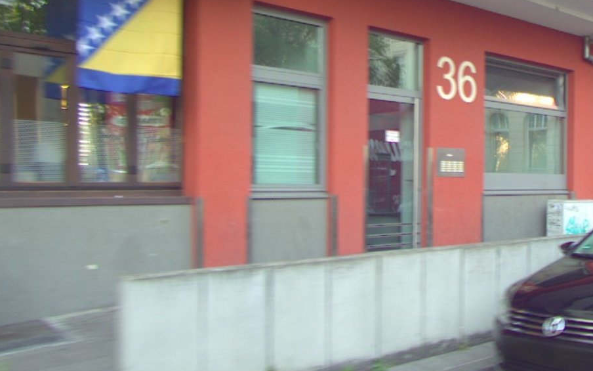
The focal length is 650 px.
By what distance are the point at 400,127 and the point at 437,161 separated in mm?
849

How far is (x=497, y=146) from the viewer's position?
12.2 meters

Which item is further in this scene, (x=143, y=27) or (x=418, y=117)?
(x=418, y=117)

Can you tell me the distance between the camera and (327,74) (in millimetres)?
7926

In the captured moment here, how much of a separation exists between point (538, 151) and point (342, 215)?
17.1ft

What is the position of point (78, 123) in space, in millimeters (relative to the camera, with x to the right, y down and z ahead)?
(-2036, -567, 6660)

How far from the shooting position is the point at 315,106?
7.99 m

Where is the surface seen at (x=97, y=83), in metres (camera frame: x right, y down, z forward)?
(-1.74, -0.88, 6.21)

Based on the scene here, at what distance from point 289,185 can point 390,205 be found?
10.2 feet

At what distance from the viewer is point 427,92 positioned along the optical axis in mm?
8803

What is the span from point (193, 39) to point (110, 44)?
980 mm

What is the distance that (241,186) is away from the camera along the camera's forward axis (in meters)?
7.20

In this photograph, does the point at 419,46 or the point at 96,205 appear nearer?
the point at 96,205

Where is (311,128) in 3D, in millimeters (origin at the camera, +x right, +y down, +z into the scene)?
(195, -667, 7994)

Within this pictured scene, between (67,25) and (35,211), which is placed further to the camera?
(67,25)

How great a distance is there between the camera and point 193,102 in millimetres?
7044

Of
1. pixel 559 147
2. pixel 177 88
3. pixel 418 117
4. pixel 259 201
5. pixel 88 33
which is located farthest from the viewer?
pixel 559 147

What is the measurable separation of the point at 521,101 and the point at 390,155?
89.4 inches

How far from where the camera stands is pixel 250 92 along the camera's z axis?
23.7ft

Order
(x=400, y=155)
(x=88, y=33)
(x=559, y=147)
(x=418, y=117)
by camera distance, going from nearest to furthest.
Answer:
(x=88, y=33)
(x=418, y=117)
(x=400, y=155)
(x=559, y=147)

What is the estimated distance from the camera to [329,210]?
313 inches

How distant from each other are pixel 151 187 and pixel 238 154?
3.05 feet

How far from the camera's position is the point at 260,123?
7.51m
